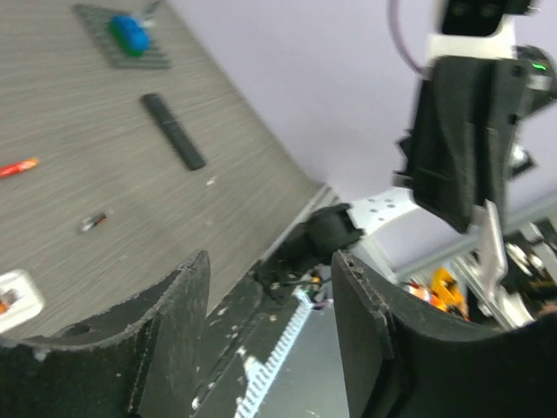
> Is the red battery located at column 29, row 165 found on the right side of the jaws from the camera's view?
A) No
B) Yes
A
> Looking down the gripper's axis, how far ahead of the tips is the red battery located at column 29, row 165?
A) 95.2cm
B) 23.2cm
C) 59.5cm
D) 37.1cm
B
